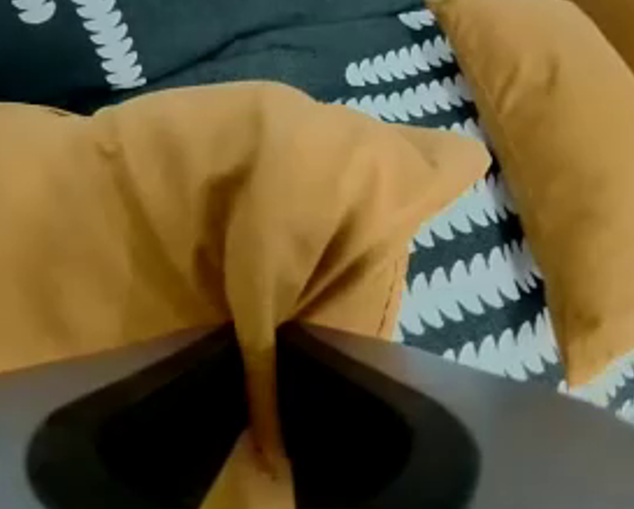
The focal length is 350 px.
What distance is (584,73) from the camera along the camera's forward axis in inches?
8.92

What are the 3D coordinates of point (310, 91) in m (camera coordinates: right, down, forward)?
(-0.005, -0.179, 0.361)

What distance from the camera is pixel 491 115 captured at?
291mm

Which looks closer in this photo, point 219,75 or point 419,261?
point 419,261

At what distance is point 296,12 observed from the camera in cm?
35.7

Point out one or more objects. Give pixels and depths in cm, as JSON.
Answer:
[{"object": "small cushion", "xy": [574, 173], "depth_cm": 23.0}]

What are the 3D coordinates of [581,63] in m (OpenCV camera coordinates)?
(0.224, -0.139, 0.228)

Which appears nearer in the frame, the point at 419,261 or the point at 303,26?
the point at 419,261

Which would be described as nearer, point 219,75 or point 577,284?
point 577,284

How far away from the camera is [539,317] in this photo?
0.938 ft

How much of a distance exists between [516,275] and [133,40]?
1.533 feet

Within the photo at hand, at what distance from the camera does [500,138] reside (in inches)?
11.32

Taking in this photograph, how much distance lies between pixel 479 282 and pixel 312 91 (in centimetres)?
25.7

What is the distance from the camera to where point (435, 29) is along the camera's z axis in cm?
37.8

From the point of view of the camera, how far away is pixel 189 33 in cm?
33.5

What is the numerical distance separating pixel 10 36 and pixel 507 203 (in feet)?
1.850

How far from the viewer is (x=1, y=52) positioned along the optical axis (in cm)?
26.4

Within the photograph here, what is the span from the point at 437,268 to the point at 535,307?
0.092 m
